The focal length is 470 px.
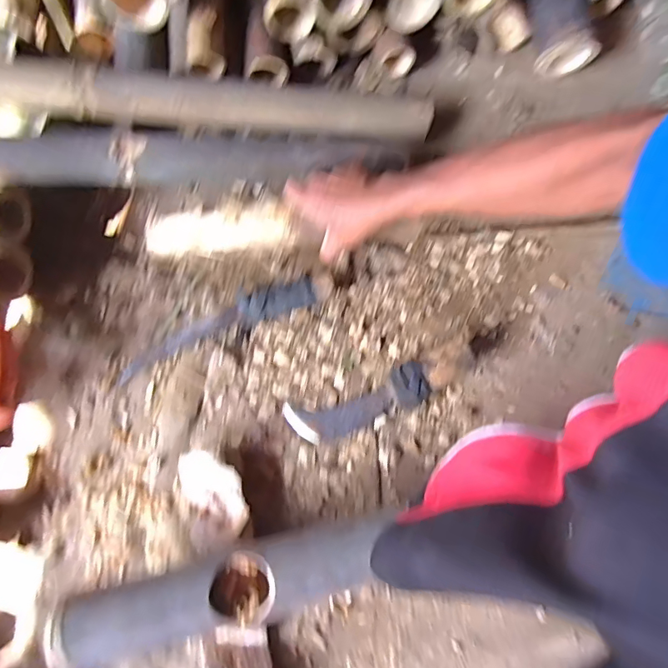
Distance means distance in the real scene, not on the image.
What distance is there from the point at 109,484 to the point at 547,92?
81.2 cm

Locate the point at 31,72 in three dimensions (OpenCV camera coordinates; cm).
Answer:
(-36.3, -31.3, 56.0)

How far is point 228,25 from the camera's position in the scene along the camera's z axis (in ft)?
2.257

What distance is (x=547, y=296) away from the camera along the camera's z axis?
0.622m

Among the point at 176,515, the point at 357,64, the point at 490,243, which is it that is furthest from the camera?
the point at 357,64

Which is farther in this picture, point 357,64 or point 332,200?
point 357,64

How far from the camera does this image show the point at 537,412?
59.7cm

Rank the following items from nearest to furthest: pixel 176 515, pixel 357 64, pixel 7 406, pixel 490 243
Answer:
pixel 7 406, pixel 176 515, pixel 490 243, pixel 357 64

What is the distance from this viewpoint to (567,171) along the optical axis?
1.251 feet

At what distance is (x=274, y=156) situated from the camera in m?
0.593

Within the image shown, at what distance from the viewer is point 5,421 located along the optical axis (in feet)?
1.632

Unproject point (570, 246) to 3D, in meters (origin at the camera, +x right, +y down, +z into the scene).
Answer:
(0.323, -0.120, 0.640)

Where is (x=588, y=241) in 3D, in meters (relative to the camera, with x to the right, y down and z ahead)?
(0.343, -0.125, 0.631)

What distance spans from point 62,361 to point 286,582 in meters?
0.383

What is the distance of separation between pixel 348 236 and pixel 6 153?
420 millimetres

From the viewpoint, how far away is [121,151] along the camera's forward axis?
56.5 centimetres

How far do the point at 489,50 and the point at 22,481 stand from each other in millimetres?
862

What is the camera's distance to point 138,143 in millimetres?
563

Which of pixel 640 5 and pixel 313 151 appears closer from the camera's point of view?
pixel 313 151

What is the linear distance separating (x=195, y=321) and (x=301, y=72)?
15.57 inches

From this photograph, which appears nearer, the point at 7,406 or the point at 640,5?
the point at 7,406

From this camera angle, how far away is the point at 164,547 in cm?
55.8

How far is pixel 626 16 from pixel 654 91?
0.563 feet
